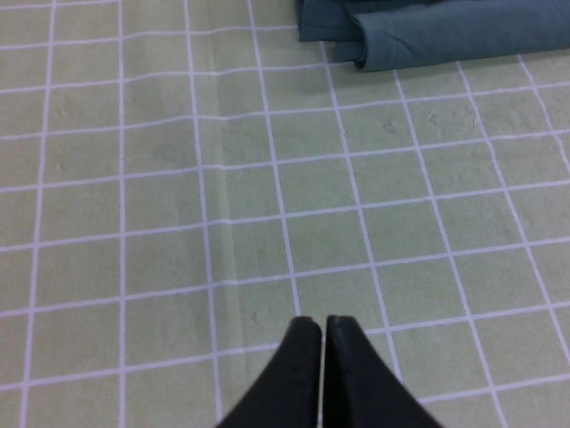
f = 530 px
Operator: how far away is point (405, 144) from point (96, 255)
(Unit: m)
Robot: About 0.203m, straight-line.
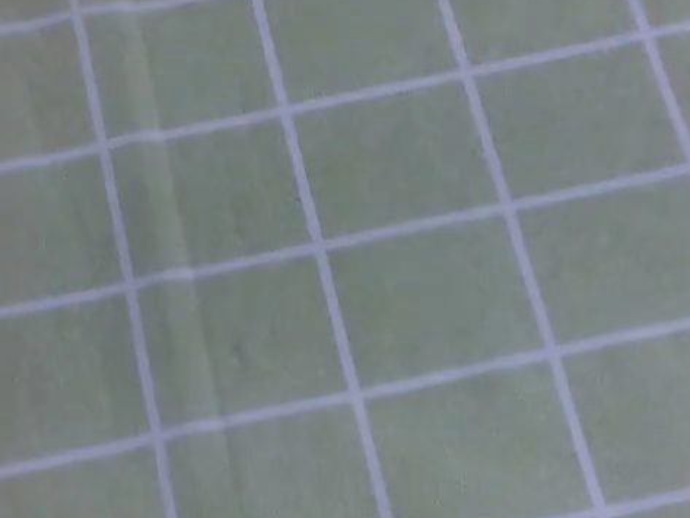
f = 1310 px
Operator: how far away is point (636, 215) from point (575, 83)
(Unit: m)
Robot: About 0.039m, straight-line.
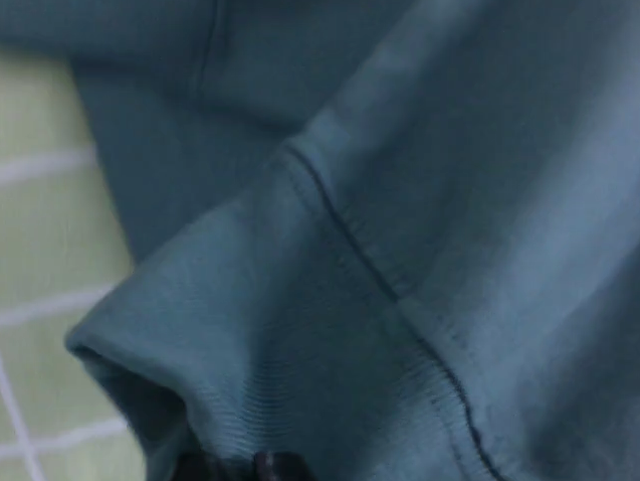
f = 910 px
Operator: how far away is point (432, 131) from point (18, 35)
(Unit: m)
Robot: About 0.095m, straight-line.
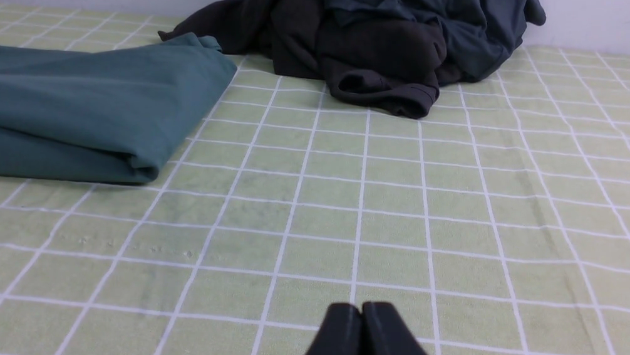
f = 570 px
Operator: how far away is point (201, 105) from point (494, 130)
(Unit: m)
Robot: About 0.268m, straight-line.
